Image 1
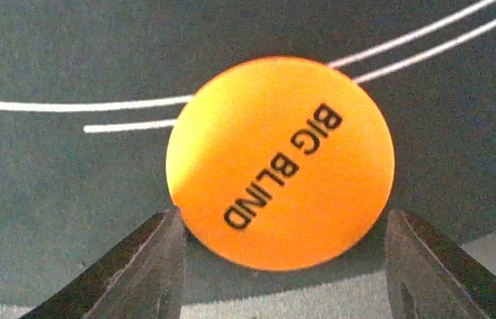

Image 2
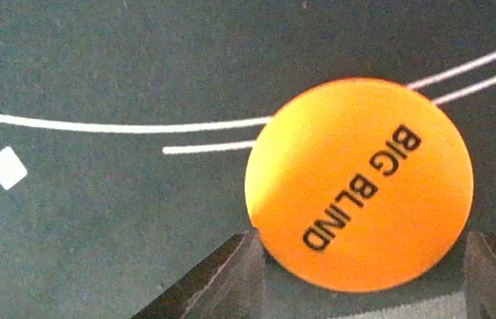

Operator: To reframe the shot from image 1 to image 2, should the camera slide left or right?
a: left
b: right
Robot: a: left
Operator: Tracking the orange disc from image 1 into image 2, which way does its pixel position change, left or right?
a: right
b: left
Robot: a: right
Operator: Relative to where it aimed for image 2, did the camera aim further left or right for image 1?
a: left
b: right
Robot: b: right
